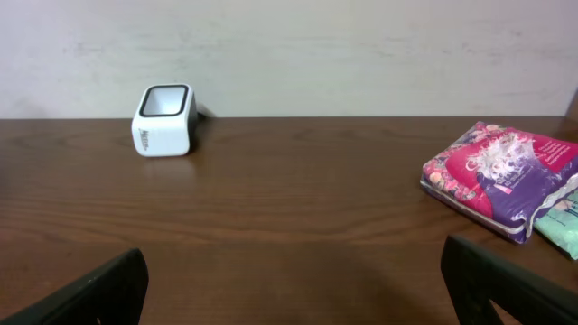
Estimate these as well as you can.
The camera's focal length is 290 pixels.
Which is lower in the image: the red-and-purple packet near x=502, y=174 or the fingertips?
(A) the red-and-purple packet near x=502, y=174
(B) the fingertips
(B)
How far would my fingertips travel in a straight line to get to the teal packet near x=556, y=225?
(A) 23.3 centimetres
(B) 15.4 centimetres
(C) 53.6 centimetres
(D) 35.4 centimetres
(D)
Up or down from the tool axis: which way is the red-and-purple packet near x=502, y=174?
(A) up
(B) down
(B)
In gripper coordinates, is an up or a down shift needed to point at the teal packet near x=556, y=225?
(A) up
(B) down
(B)
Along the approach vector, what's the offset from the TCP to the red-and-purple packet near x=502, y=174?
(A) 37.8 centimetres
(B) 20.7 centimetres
(B)
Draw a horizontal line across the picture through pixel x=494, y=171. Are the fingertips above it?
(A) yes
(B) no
(B)
